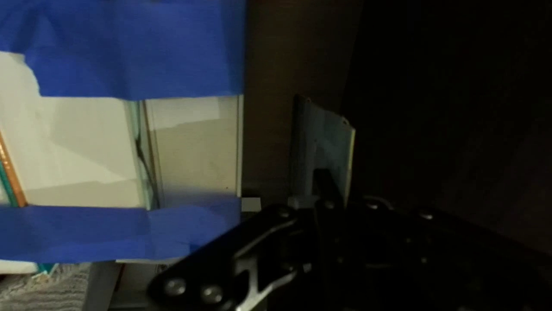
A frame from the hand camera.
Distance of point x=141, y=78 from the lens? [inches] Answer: around 6.3 inches
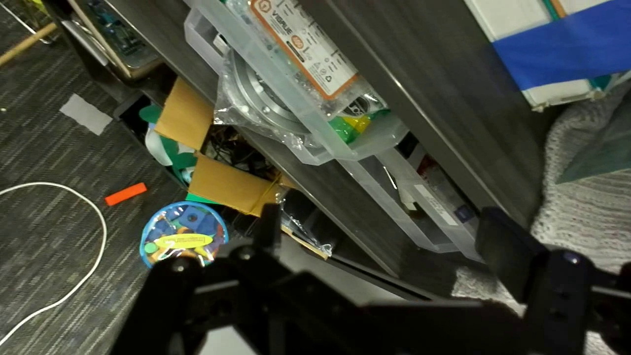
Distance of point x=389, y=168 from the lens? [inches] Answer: around 21.1 inches
